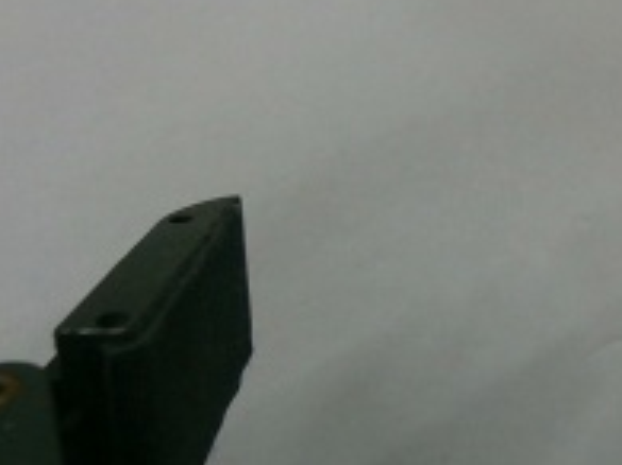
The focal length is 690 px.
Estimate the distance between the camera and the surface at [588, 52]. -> 15.6 centimetres from the camera.
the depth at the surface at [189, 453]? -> Depth: 8.1 centimetres.
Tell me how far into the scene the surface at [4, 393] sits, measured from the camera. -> The depth is 7.0 centimetres.
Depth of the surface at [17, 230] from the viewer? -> It's about 15.7 centimetres away.
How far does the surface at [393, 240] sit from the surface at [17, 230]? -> Looks like 8.0 centimetres.
